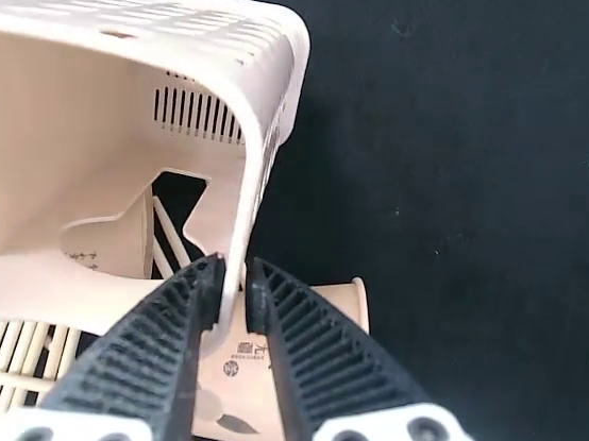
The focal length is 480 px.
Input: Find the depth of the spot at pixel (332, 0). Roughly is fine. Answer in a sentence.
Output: Seen from the camera, the spot at pixel (332, 0) lies at a depth of 0.27 m.
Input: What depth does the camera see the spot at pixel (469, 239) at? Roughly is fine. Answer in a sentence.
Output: The camera is separated from the spot at pixel (469, 239) by 0.25 m.
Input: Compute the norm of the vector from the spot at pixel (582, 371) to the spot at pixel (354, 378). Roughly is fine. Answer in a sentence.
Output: The distance separating the spot at pixel (582, 371) and the spot at pixel (354, 378) is roughly 0.20 m.
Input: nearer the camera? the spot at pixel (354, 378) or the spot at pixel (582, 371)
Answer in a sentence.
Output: For the spot at pixel (354, 378) versus the spot at pixel (582, 371), closer to the camera is the spot at pixel (354, 378).
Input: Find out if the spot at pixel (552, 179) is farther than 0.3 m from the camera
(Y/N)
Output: N
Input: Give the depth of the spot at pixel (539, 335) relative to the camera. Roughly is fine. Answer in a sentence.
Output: The spot at pixel (539, 335) lies at roughly 0.24 m from the camera.
